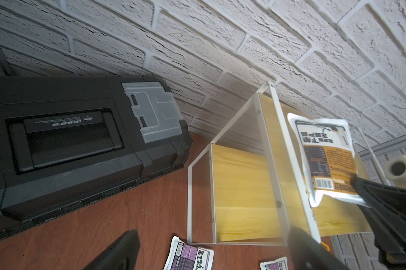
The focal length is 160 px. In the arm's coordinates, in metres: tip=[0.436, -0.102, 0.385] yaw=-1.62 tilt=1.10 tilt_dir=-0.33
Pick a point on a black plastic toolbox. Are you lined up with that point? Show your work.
Black plastic toolbox: pixel (74, 145)
Spot straight below the gripper: (136, 247)
Gap right in the picture ≈ -0.139 m
Gap up in the picture ≈ 0.121 m
Picture right, in the arm's axes = (cos(yaw), sin(yaw)) = (cos(-1.62), sin(-1.62)) = (-0.049, -0.999)
Picture up, in the arm's axes = (-sin(yaw), cos(yaw)) = (0.999, -0.049)
Move = gap right × picture right + gap up × picture up = -0.139 × (-0.049, -0.999) + 0.121 × (0.999, -0.049) = (0.128, 0.133) m
Goal = tip + move = (0.436, -0.102) + (0.128, 0.133) = (0.564, 0.031) m
Distance to move = √(0.128² + 0.133²) = 0.185 m
Lined up (within 0.02 m)? 0.185 ≥ 0.02, so no
